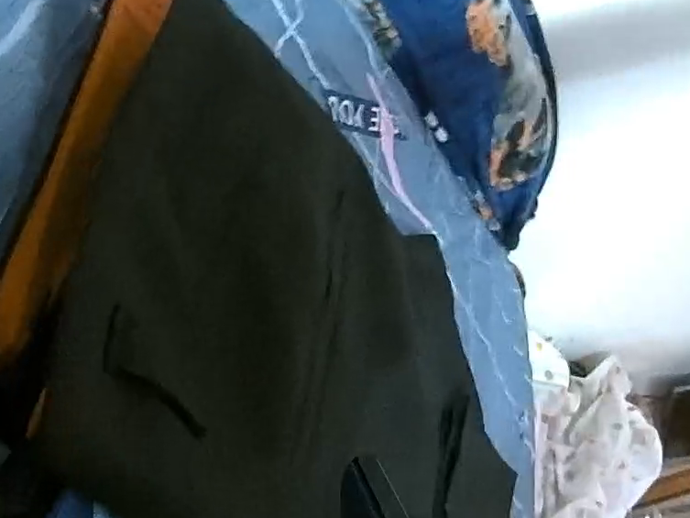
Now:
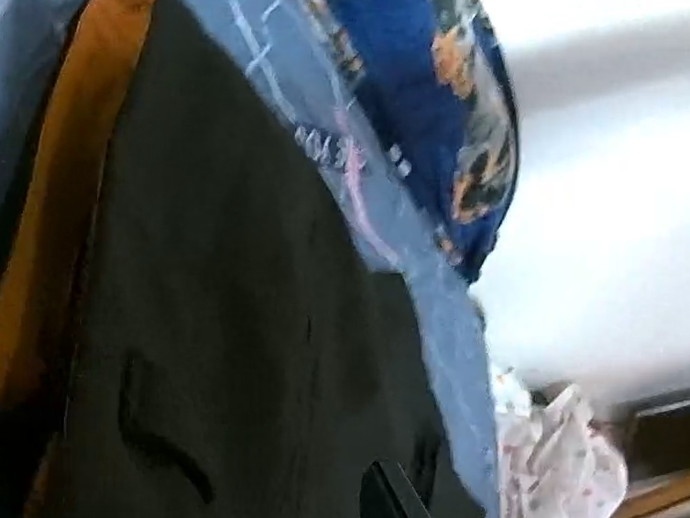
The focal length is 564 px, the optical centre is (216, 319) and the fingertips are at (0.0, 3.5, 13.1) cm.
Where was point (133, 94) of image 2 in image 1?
[143, 79]
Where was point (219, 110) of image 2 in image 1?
[233, 87]
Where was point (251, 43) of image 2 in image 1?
[283, 16]
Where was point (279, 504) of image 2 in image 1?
[288, 452]
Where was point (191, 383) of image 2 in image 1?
[191, 341]
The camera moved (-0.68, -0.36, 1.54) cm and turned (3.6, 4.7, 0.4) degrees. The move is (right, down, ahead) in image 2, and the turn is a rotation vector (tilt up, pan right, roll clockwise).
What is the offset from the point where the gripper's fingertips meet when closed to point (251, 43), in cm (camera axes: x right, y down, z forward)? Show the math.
Match in image 1: (283, 16)
Lens distortion: too large to triangulate
Depth ~ 29.0 cm
Right of the camera ~ 1.9 cm
Down from the camera ~ -15.5 cm
Offset = (right, down, depth) - fingertips = (1.9, -15.5, 29.0) - (0.0, 3.5, 13.1) = (1.9, -19.0, 15.9) cm
If I closed now, would that point be between the fingertips? no
